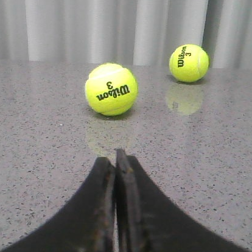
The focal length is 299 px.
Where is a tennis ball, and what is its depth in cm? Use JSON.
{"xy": [110, 89], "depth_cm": 33.9}
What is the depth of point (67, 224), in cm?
6.9
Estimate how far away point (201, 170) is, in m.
0.272
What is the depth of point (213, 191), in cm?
24.5
